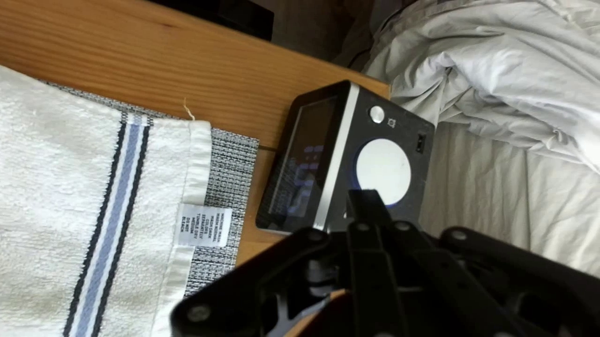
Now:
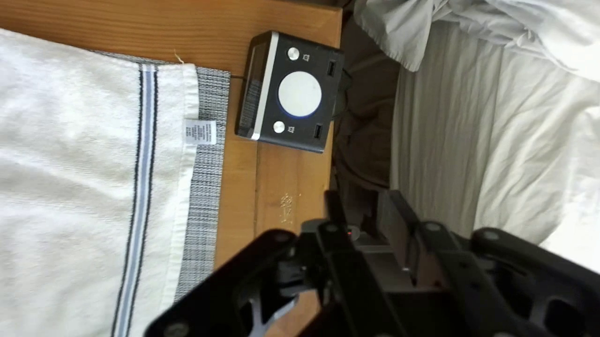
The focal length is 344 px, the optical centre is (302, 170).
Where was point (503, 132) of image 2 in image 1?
[545, 242]
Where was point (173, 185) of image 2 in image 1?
[146, 320]
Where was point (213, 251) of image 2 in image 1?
out of view
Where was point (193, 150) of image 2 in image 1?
[187, 257]
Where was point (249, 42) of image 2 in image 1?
[288, 104]
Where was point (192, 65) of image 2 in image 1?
[206, 124]
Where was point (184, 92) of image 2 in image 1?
[189, 162]
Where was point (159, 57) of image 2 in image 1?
[157, 108]
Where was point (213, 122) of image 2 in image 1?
[227, 211]
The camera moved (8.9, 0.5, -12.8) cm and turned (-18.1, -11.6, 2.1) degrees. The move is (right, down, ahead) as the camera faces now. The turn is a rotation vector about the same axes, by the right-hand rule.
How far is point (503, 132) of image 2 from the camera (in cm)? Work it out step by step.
In image 1: (545, 242)
Lens distortion: small
Corrected for the turn = (545, 242) rotated by (18.1, 11.6, -2.1) degrees = (665, 123)
Shift in x = 665 - 503 = 162 px
Pixels from centre = 665 - 302 = 363 px
Depth = (focal length * move right - pixels from centre * move ahead) / shift = (344 * 8.9 - 363 * (-12.8)) / 162 = (3061.6 - (-4646.4)) / 162 = 7708 / 162 = 47.6 cm
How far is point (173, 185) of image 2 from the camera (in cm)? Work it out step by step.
In image 1: (146, 320)
Lens distortion: small
Corrected for the turn = (146, 320) rotated by (18.1, 11.6, -2.1) degrees = (236, 201)
Shift in x = 236 - 173 = 63 px
Pixels from centre = 236 - 302 = -66 px
Depth = (focal length * move right - pixels from centre * move ahead) / shift = (344 * 8.9 - (-66) * (-12.8)) / 63 = (3061.6 - 844.8) / 63 = 2216.8 / 63 = 35.2 cm
